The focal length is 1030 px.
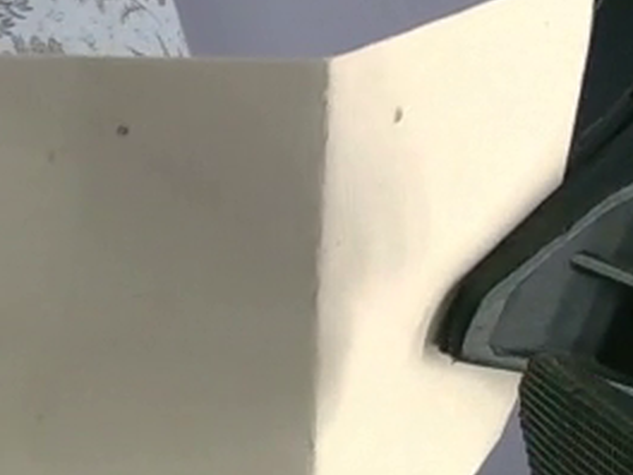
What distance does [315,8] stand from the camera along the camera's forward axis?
804 millimetres

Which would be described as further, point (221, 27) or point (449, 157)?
point (221, 27)

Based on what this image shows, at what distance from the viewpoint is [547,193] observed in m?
0.195

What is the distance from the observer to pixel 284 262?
144mm

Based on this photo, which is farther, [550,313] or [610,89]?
[610,89]

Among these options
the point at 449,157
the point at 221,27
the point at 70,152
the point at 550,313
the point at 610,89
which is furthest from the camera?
the point at 221,27

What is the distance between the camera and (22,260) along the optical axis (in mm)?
138

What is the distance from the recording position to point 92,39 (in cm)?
65.6

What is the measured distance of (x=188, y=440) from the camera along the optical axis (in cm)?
15.6

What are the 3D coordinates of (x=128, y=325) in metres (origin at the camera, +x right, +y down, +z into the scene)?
(-0.027, 0.012, 0.145)

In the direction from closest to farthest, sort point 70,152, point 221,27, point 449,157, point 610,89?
1. point 70,152
2. point 449,157
3. point 610,89
4. point 221,27

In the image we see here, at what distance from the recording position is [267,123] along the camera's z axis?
13.4 cm

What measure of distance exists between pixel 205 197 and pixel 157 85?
0.055 feet

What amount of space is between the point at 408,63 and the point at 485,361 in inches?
2.49

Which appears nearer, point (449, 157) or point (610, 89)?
point (449, 157)

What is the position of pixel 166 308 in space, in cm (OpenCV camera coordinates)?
(-2.1, 1.0, 14.5)

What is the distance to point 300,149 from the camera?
0.136 metres

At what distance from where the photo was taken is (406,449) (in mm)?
185

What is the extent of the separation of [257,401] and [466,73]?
2.29 inches

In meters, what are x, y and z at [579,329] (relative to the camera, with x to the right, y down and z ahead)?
(0.053, 0.019, 0.215)

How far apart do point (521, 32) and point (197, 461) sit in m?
0.084

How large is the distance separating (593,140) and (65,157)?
4.67 inches

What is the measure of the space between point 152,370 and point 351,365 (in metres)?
0.031
